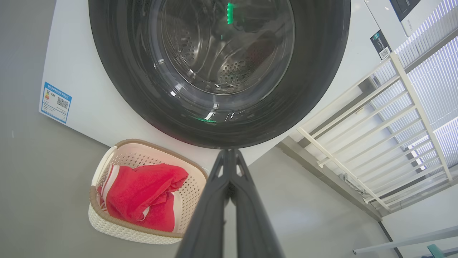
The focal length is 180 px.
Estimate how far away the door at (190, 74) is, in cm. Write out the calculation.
True size: about 48.4 cm
Endpoints: (107, 74), (335, 74)
Size in the image = 335 - 107 = 228 px
Depth = focal length * true size / size in the image = 180 * 48.4 / 228 = 38.2 cm
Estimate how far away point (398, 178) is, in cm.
209.6
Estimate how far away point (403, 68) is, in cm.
124.6
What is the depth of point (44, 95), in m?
0.44
